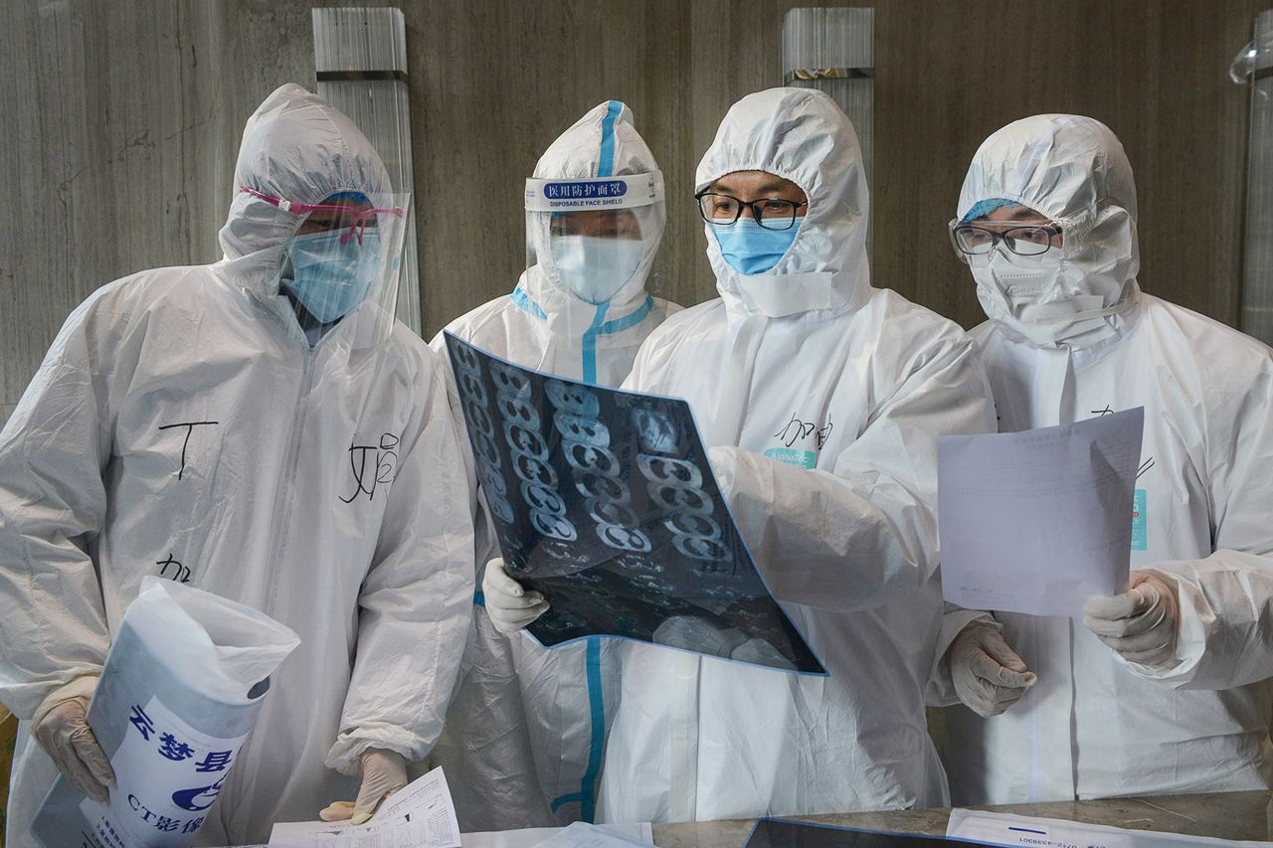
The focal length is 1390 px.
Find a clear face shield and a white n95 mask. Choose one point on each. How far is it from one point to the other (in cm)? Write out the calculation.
Clear face shield: at (345, 261), depth ≈ 155.4 cm
White n95 mask: at (1039, 298), depth ≈ 164.6 cm
Offset across the image ≈ 80.2 cm
Depth offset = 164.6 − 155.4 = 9.2 cm
Distance = √(offset across the image² + depth offset²) = √(80.2² + 9.2²) = 80.7 cm
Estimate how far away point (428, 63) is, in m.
2.211
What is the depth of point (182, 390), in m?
1.492
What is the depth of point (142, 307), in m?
1.508
